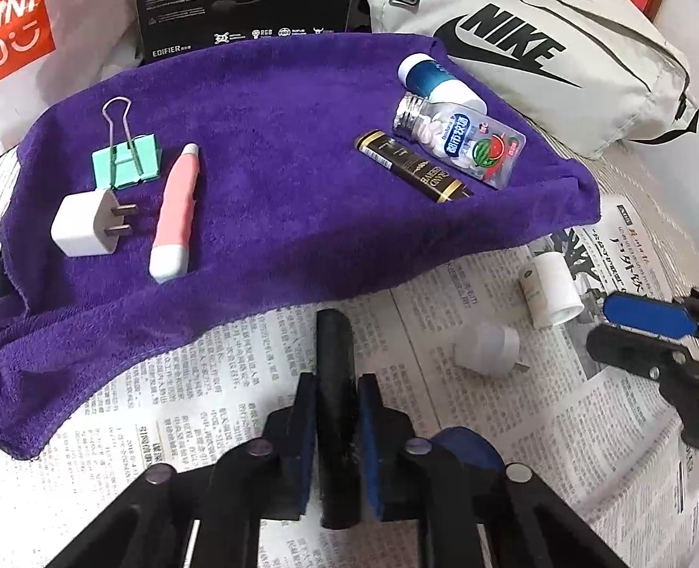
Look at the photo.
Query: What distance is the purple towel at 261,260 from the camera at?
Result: Approximately 106mm.
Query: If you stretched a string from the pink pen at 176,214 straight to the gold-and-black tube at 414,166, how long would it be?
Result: Approximately 126mm.
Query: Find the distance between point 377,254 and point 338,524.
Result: Approximately 101mm.
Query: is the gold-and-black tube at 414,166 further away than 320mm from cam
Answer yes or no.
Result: No.
